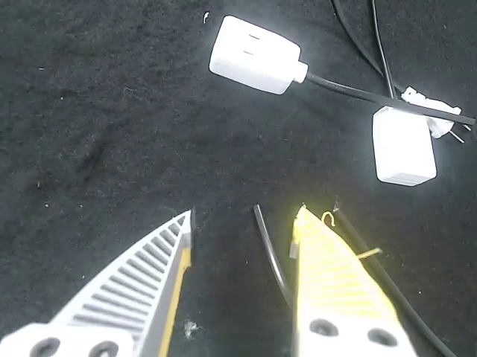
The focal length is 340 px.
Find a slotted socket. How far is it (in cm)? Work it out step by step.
Pixel: (253, 56)
Endpoints: (215, 41), (306, 75)
Span in pixels = sqrt((306 - 215)^2 + (75 - 41)^2) = 97 px
Real span: about 5.7 cm
Depth = focal length * real span / span in pixels = 340 * 5.7 / 97 = 20.0 cm
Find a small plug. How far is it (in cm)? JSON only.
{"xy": [437, 122], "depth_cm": 22.7}
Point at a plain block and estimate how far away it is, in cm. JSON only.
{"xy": [402, 145], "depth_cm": 20.3}
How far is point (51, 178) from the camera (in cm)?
17.1
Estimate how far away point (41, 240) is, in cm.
16.2
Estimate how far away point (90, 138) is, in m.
0.181
